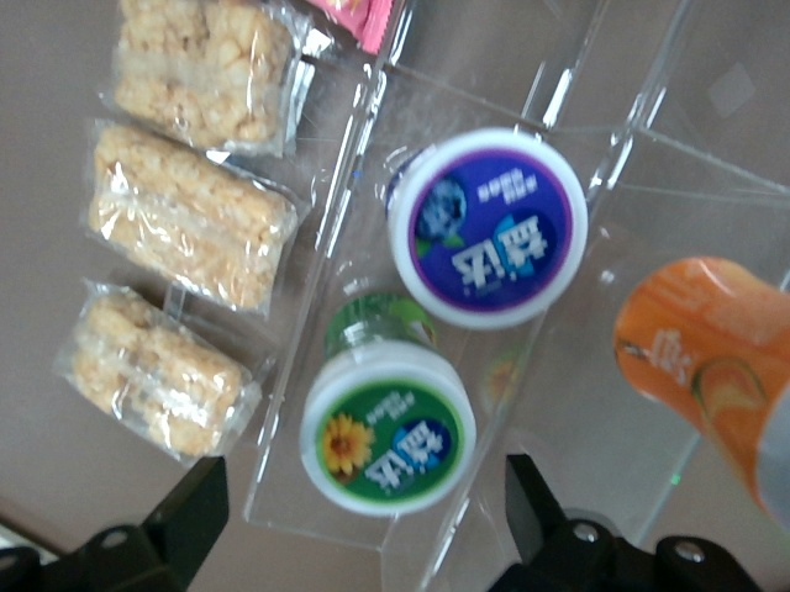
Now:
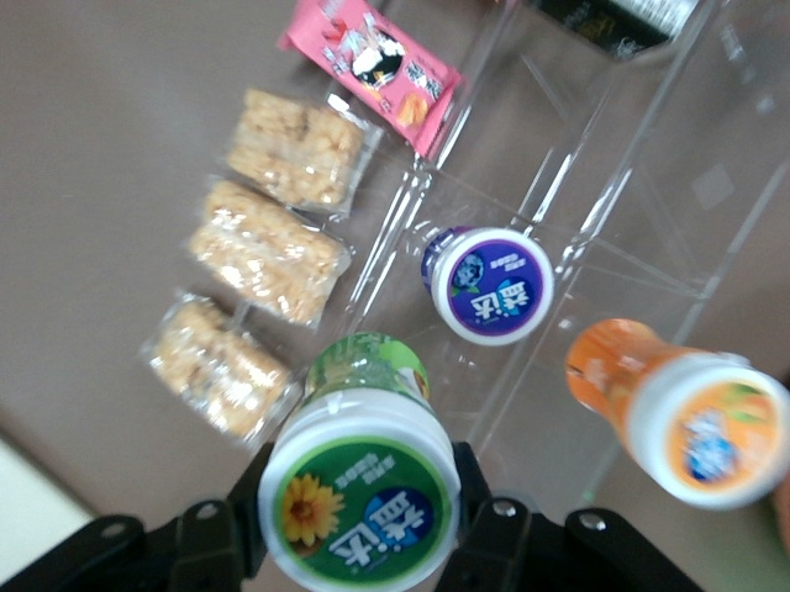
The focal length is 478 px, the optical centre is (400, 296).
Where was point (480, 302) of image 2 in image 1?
[468, 260]
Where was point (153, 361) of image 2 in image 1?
[70, 376]
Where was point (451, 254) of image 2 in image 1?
[409, 184]
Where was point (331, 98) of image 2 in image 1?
out of view
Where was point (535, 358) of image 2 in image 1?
[558, 313]
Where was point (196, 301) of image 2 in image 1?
[112, 293]
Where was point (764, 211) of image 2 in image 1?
out of view
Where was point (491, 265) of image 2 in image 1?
[480, 195]
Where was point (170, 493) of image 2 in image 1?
[139, 518]
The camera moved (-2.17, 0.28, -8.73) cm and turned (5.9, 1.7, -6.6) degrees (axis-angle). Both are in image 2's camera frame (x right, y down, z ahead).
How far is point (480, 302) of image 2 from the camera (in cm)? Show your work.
Same point in image 1: (468, 260)
Lens distortion: small
With the camera's turn undone = (468, 260) rotated by (-5.9, -1.7, 6.6) degrees = (454, 316)
Parallax in x = 454 − 480 = -26 px
Pixels from centre = 454 − 400 = 54 px
Depth = (focal length × move right − pixels from centre × move ahead) / parallax = (478 × (-2.17) − 54 × (-8.73)) / (-26) = (-1037.26 − (-471.42)) / (-26) = -565.84 / (-26) = 21.8 cm
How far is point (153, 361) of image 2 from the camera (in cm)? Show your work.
Same point in image 1: (70, 376)
Lens distortion: small
With the camera's turn undone = (70, 376) rotated by (-5.9, -1.7, 6.6) degrees = (32, 389)
Parallax in x = 32 − 153 = -121 px
Pixels from centre = 32 − 400 = -368 px
Depth = (focal length × move right − pixels from centre × move ahead) / parallax = (478 × (-2.17) − (-368) × (-8.73)) / (-121) = (-1037.26 − 3212.64) / (-121) = -4249.9 / (-121) = 35.1 cm
